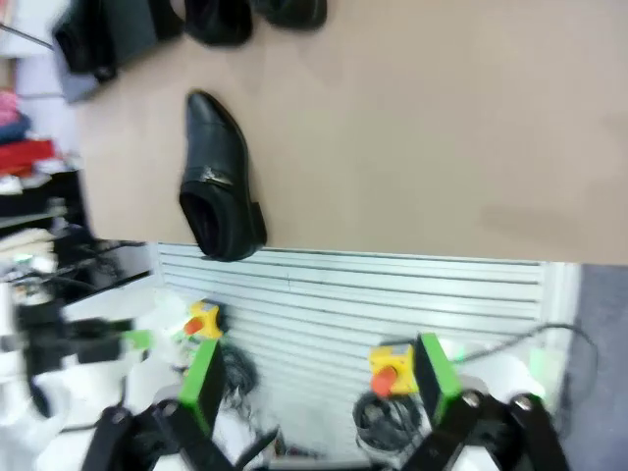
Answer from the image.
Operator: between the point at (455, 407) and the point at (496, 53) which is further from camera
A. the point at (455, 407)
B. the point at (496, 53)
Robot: B
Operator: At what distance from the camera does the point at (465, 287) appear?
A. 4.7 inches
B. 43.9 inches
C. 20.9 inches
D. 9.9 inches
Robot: C
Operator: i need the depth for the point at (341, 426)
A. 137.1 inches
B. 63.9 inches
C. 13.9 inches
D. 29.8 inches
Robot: D
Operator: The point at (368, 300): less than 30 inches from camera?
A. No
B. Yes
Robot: B
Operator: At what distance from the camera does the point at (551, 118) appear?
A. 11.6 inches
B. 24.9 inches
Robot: A
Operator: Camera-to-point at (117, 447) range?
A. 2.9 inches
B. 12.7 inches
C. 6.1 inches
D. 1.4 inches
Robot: A
